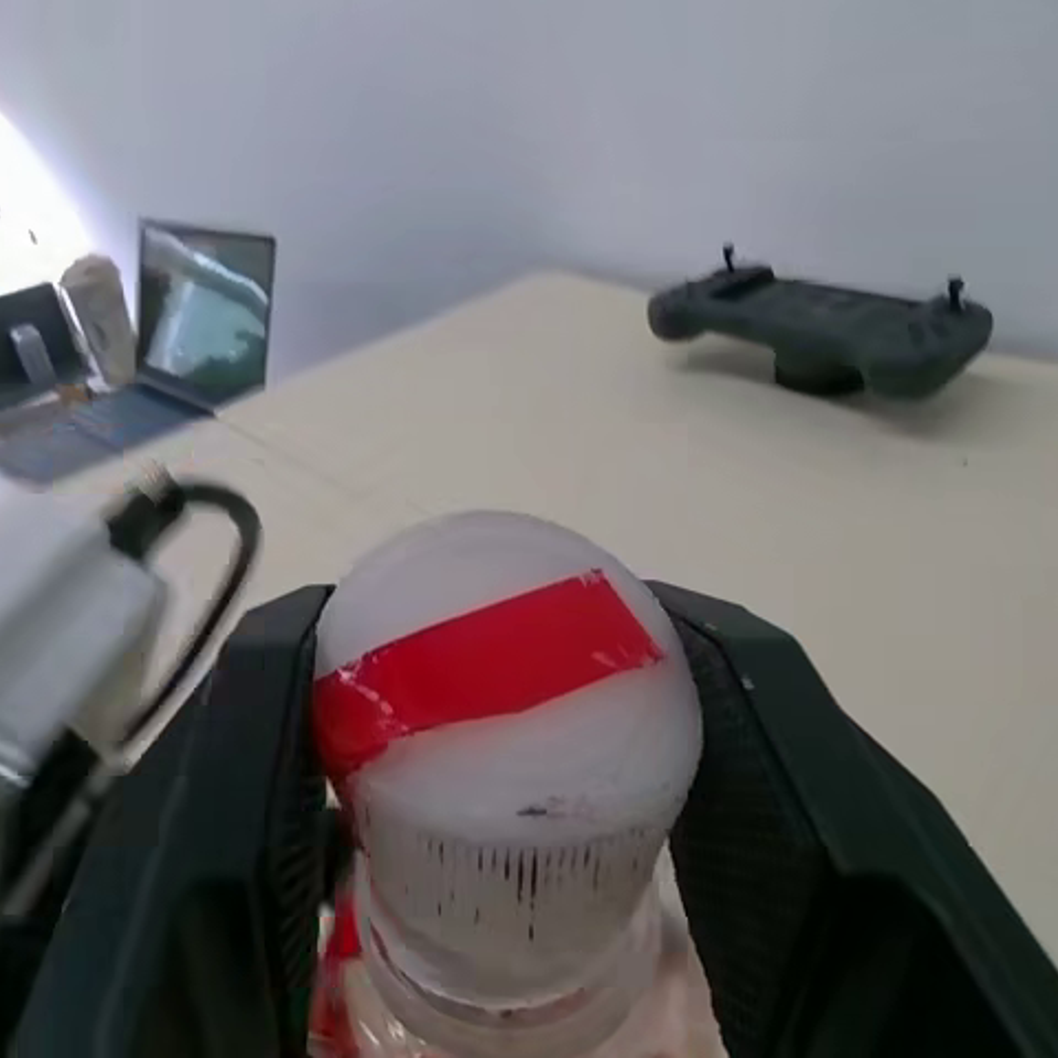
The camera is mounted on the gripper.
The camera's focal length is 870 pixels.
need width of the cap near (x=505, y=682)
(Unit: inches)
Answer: 1.2 in.
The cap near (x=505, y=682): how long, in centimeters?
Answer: 4.8 cm.
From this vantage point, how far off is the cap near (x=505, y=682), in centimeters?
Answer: 7.2 cm.
